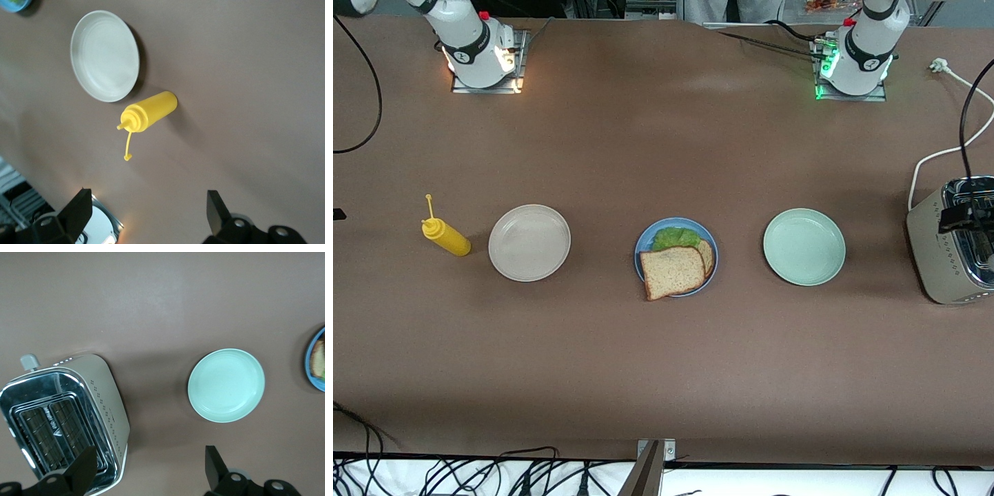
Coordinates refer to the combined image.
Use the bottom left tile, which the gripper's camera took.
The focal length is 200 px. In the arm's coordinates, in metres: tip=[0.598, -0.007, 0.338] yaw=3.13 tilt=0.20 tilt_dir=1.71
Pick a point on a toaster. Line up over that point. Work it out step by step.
Toaster: at (45, 405)
Going straight down, the gripper lands at: (155, 361)
Offset right in the picture ≈ -0.179 m
Offset up in the picture ≈ -0.027 m
Picture right, in the arm's axes = (cos(yaw), sin(yaw)) = (cos(3.13), sin(3.13)) = (-1.000, 0.012)
Picture up, in the arm's axes = (-sin(yaw), cos(yaw)) = (-0.012, -1.000)
Move = offset right × picture right + offset up × picture up = -0.179 × (-1.000, 0.012) + (-0.027) × (-0.012, -1.000) = (0.179, 0.025) m
New position = tip + move = (0.598, -0.007) + (0.179, 0.025) = (0.777, 0.018) m
Length of the move = √(0.179² + 0.025²) = 0.181 m
Already lined up (within 0.02 m)? 0.181 ≥ 0.02, so no
